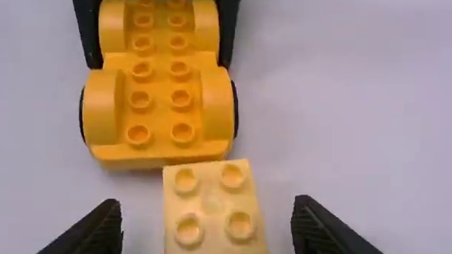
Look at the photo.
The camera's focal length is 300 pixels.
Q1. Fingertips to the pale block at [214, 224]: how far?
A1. 0.3 centimetres

